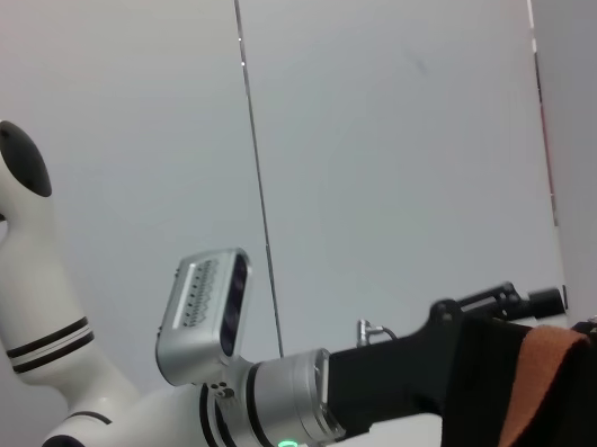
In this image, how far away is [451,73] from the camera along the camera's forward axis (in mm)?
917

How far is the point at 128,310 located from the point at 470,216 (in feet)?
1.53

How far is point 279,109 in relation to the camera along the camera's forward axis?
87.9 cm

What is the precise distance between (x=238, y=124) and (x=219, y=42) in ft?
0.35

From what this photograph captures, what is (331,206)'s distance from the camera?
89.4 cm

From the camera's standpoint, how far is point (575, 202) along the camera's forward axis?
91.4 cm

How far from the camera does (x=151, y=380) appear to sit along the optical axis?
0.86 m

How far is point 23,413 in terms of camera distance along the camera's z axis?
835 millimetres

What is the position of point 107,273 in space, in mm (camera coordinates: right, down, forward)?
(-237, 62, 847)

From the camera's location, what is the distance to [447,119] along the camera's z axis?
0.92 m

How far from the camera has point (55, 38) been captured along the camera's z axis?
82.8 cm

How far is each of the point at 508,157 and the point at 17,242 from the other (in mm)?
662

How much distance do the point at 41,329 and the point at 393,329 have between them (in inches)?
20.39

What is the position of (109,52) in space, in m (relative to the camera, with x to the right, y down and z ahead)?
(-0.232, -0.211, 0.840)
